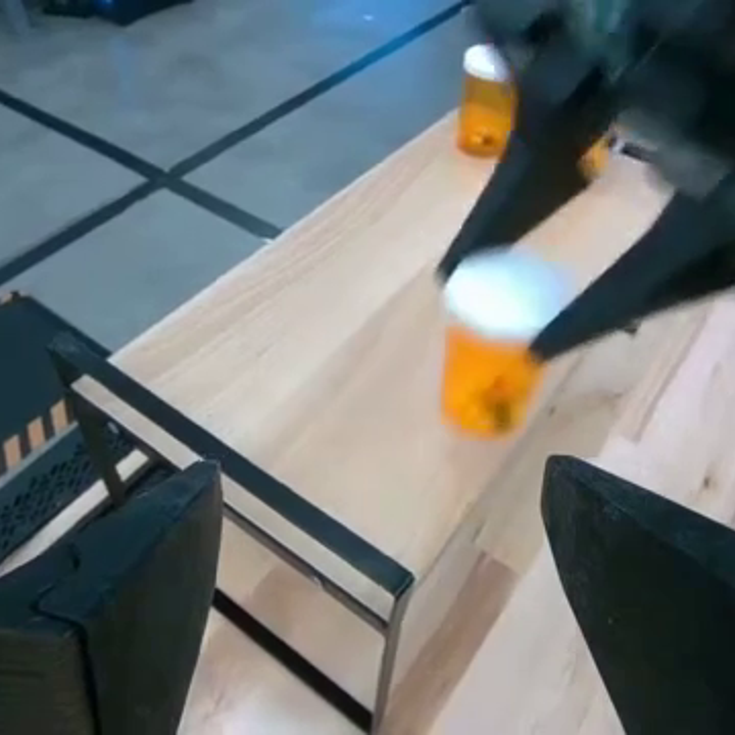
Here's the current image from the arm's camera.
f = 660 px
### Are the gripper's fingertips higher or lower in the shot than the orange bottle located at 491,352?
Lower.

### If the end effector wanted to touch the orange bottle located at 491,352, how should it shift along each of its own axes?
Right by 5.2 cm, then down by 2.0 cm, then forward by 13.5 cm.

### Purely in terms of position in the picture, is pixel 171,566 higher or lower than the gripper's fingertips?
Lower.

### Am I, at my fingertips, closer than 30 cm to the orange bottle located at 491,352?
Yes.

